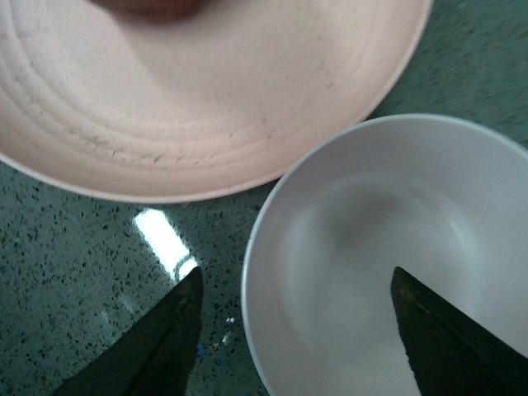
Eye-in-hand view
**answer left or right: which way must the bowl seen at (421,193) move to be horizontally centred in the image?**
Left.

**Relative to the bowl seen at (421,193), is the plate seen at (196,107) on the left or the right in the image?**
Left.

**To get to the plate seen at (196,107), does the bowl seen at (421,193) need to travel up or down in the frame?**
Up.

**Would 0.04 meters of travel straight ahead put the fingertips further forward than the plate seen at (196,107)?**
No.

